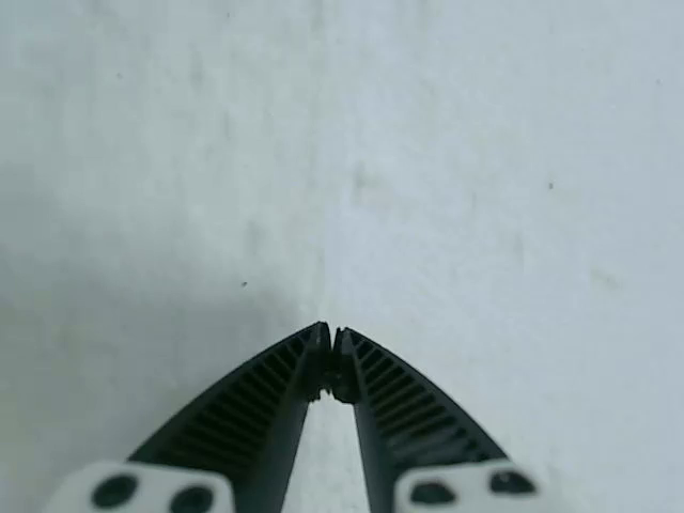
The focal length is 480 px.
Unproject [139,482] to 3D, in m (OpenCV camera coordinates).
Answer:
(-0.032, 0.034, 0.073)

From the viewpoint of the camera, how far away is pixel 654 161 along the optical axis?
20.1 centimetres

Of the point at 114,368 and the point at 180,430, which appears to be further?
the point at 114,368

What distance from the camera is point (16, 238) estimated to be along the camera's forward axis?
118 mm

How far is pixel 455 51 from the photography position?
16.7 cm

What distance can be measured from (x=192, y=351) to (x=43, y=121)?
2.74 inches

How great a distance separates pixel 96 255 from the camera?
0.124 metres

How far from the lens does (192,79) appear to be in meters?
0.135

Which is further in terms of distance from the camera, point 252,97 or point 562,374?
point 562,374

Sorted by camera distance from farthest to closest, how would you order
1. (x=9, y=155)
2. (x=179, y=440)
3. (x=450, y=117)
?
(x=450, y=117) > (x=9, y=155) > (x=179, y=440)

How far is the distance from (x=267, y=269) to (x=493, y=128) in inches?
3.73

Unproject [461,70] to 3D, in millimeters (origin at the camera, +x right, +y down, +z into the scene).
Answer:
(37, -65, 168)

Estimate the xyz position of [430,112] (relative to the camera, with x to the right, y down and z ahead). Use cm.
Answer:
(2.6, -4.9, 16.2)

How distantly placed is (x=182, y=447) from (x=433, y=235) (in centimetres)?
10.3

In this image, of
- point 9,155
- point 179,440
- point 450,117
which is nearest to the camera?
point 179,440

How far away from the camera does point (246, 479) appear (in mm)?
80

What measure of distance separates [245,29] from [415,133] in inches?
2.39

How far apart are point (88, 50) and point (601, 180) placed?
7.06 inches

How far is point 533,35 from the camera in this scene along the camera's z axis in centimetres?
18.0

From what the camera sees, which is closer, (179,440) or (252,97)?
(179,440)

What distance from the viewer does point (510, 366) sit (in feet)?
0.562

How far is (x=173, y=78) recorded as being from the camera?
0.133 metres

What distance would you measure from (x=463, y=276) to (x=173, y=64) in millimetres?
110
